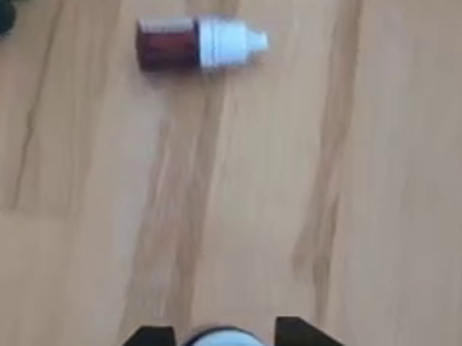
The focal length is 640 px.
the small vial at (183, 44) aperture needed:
17 mm.
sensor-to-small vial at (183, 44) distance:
230 mm.
